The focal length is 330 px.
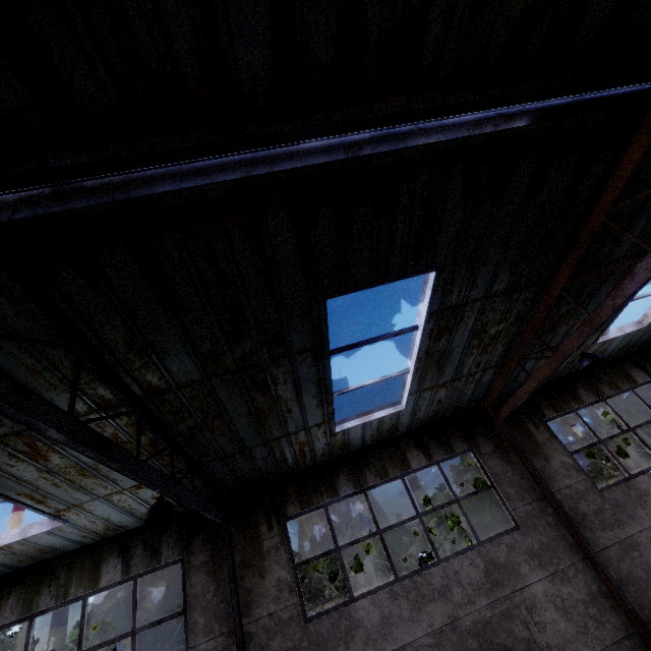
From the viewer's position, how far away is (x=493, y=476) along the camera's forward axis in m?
8.77

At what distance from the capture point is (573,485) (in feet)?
28.2

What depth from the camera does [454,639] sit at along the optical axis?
6844 millimetres

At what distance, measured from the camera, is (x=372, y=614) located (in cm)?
711

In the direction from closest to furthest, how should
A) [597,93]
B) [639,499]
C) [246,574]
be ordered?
1. [597,93]
2. [246,574]
3. [639,499]

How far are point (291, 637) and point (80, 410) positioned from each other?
6.44 metres

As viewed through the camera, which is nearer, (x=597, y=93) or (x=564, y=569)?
(x=597, y=93)

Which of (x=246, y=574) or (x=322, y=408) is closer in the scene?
(x=322, y=408)

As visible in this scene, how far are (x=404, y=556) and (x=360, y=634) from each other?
65.0 feet

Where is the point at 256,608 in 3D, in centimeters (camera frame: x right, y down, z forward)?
(-152, 628, 722)

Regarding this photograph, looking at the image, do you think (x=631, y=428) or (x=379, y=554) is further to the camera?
(x=379, y=554)

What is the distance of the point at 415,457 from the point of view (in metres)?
9.12

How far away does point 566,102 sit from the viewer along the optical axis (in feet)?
12.7

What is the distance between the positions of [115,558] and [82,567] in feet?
2.43

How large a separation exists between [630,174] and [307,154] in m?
5.00

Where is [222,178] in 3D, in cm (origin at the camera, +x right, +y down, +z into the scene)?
(-98, -140, 310)

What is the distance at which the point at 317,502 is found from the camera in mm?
8477

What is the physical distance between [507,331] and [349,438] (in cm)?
471

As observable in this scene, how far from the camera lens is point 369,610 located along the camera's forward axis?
7.15 meters

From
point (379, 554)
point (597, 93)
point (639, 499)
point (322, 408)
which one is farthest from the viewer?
point (379, 554)

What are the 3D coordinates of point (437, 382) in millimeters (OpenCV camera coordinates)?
(2787, 1425, 8070)

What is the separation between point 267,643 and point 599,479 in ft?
147

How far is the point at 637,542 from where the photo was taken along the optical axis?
25.6 ft
